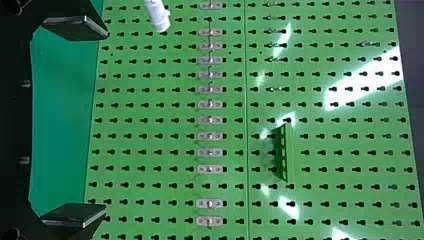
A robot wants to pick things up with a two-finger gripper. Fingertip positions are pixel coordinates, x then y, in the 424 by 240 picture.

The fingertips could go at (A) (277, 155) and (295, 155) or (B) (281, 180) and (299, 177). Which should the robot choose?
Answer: A

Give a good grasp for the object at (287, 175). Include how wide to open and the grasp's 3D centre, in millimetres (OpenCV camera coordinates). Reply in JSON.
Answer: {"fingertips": [[275, 153], [297, 151]], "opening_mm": 63, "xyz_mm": [207, 86, 607]}

